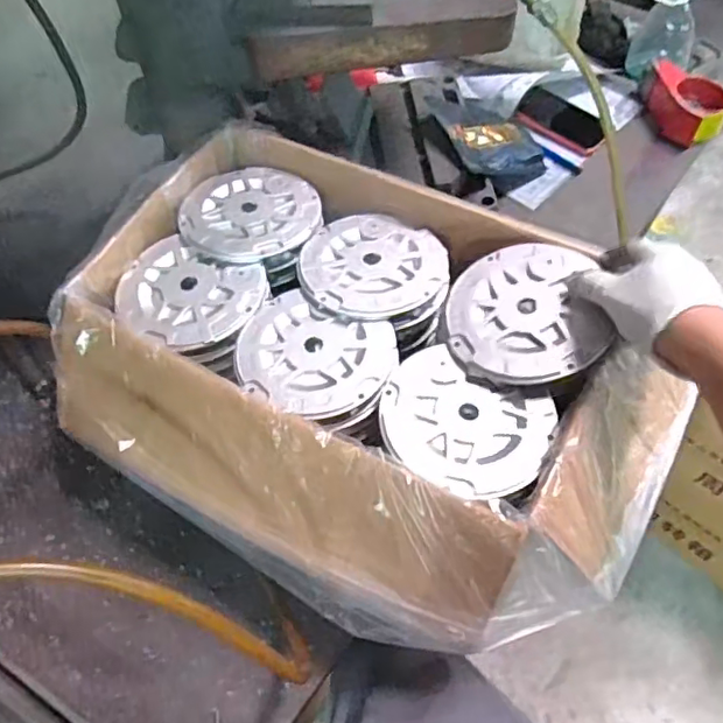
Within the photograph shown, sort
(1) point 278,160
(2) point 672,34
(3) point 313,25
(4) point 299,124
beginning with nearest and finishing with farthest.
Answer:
(3) point 313,25 → (1) point 278,160 → (4) point 299,124 → (2) point 672,34

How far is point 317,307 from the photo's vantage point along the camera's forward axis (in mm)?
588

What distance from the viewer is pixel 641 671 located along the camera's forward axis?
120.7cm

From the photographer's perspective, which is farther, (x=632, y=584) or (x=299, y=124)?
(x=632, y=584)

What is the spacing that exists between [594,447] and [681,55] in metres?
0.92

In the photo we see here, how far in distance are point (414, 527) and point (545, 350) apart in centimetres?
17.3

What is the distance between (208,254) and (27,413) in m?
0.32

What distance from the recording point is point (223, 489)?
54.4 cm

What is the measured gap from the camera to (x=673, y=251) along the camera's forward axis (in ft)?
1.57

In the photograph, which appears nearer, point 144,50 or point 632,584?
point 144,50

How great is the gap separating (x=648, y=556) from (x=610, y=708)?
28.2 cm

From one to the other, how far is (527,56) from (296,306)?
715 millimetres

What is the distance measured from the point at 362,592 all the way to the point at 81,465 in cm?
37.6

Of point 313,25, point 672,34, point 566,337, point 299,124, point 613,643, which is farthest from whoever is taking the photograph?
point 613,643

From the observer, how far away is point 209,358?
1.912ft

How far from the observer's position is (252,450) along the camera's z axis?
1.706 feet

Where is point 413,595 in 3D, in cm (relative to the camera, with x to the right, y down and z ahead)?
(3.9, 17.8, 50.0)

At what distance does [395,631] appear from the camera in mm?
520

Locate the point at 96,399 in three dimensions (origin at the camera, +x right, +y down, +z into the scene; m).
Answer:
(-0.233, 0.033, 0.577)

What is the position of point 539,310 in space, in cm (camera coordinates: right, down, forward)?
(14.7, -4.2, 54.3)

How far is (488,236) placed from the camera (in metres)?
0.61

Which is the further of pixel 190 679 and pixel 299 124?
pixel 299 124

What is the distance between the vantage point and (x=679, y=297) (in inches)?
17.46
